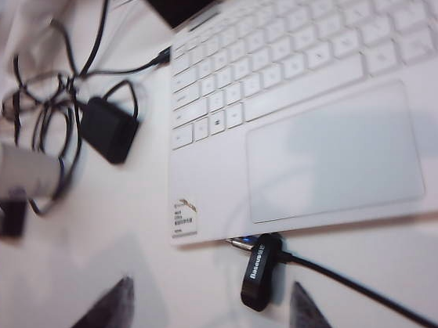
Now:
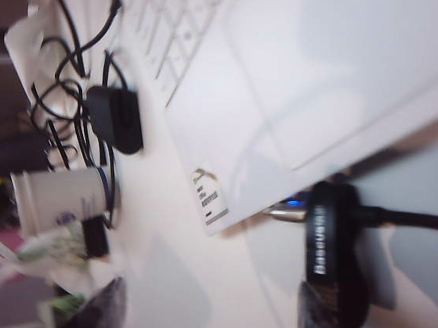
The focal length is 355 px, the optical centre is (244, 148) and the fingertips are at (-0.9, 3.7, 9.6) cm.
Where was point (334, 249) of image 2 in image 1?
[263, 268]
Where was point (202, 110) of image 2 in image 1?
[205, 166]
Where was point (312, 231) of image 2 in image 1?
[254, 256]
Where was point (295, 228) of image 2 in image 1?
[243, 253]
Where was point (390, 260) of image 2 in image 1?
[287, 281]
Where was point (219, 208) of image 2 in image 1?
[189, 229]
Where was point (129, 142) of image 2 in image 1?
[118, 155]
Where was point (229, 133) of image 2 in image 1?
[219, 188]
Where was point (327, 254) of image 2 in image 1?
[259, 270]
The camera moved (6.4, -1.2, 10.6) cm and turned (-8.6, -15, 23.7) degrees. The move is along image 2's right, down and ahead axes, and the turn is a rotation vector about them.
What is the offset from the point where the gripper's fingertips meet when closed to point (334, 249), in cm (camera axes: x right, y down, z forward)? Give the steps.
In image 1: (263, 268)
Lens distortion: small
Without the rotation = (263, 268) rotated by (8.6, 15, -23.7) degrees = (393, 181)
Disparity in y = 181 - 249 = -68 px
Pixels from centre = 181 - 148 = 33 px
Depth = (focal length * move down - pixels from centre * move ahead) / disparity = (355 * (-1.2) - 33 * 10.6) / (-68) = (-426 - 349.8) / (-68) = -775.8 / (-68) = 11.4 cm
Right of the camera = (x - centre x) * depth / focal length = (334 - 244) * 11.4 / 355 = 2.9 cm
Down from the camera = (y - centre y) * depth / focal length = (249 - 148) * 11.4 / 355 = 3.2 cm
Offset = (right, down, depth) - fingertips = (2.9, 3.2, 11.4) - (-0.9, 3.7, 9.6) = (3.8, -0.5, 1.8) cm
Between the fingers? no
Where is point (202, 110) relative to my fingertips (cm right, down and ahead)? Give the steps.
In image 1: (205, 166)
Lens distortion: small
Without the rotation = (205, 166) rotated by (8.6, 15, -23.7) degrees = (296, 109)
Disparity in x = 296 - 202 = 94 px
Pixels from centre = 296 - 244 = 52 px
Depth = (focal length * move right - pixels from centre * move ahead) / disparity = (355 * 6.4 - 52 * 10.6) / 94 = (2272 - 551.2) / 94 = 1720.8 / 94 = 18.3 cm
Right of the camera = (x - centre x) * depth / focal length = (202 - 244) * 18.3 / 355 = -2.2 cm
Down from the camera = (y - centre y) * depth / focal length = (110 - 148) * 18.3 / 355 = -2.0 cm
Offset = (right, down, depth) - fingertips = (-2.2, -2.0, 18.3) - (-0.9, 3.7, 9.6) = (-1.3, -5.7, 8.7) cm
Between the fingers? no
